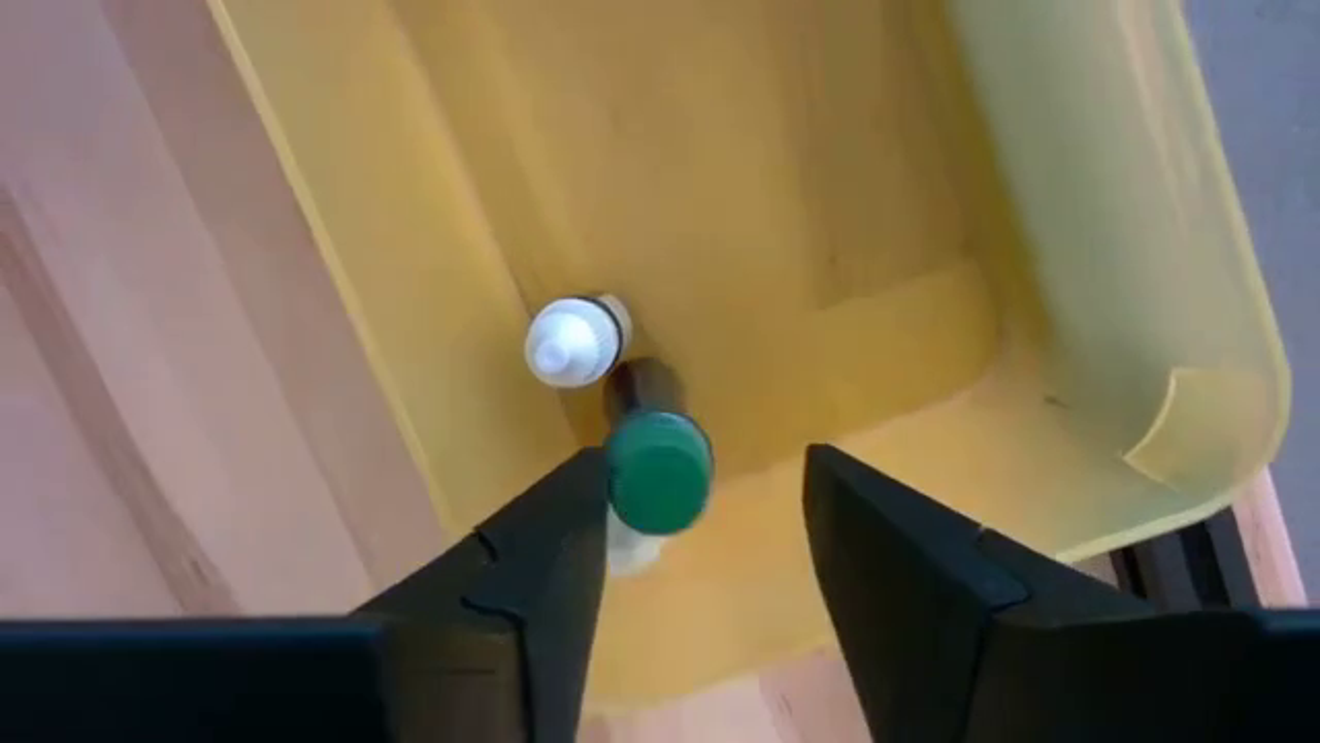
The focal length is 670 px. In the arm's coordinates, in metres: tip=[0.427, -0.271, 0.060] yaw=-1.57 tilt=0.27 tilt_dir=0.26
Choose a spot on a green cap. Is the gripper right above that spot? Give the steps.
Green cap: at (661, 473)
Spot straight below the gripper: (719, 486)
Error right in the picture: about -0.009 m
Error up in the picture: about 0.002 m
Picture right, in the arm's axes = (cos(yaw), sin(yaw)) = (cos(-1.57), sin(-1.57)) = (0.001, -1.000)
Picture up, in the arm's axes = (-sin(yaw), cos(yaw)) = (1.000, 0.001)
Move = error right * picture right + error up * picture up = -0.009 * (0.001, -1.000) + 0.002 * (1.000, 0.001) = (0.002, 0.009) m
Goal = tip + move = (0.427, -0.271) + (0.002, 0.009) = (0.429, -0.262) m
Length of the move = sqrt(0.002^2 + 0.009^2) = 0.009 m
Lined up (within 0.02 m)? 0.009 < 0.02, so yes
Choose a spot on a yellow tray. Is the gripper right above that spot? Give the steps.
Yellow tray: at (1073, 228)
Spot straight below the gripper: (719, 486)
Error right in the picture: about 0.069 m
Error up in the picture: about 0.044 m
Picture right, in the arm's axes = (cos(yaw), sin(yaw)) = (cos(-1.57), sin(-1.57)) = (0.001, -1.000)
Picture up, in the arm's axes = (-sin(yaw), cos(yaw)) = (1.000, 0.001)
Move = error right * picture right + error up * picture up = 0.069 * (0.001, -1.000) + 0.044 * (1.000, 0.001) = (0.044, -0.069) m
Goal = tip + move = (0.427, -0.271) + (0.044, -0.069) = (0.471, -0.340) m
Length of the move = sqrt(0.044^2 + (-0.069)^2) = 0.082 m
Lined up (within 0.02 m)? 0.082 >= 0.02, so no
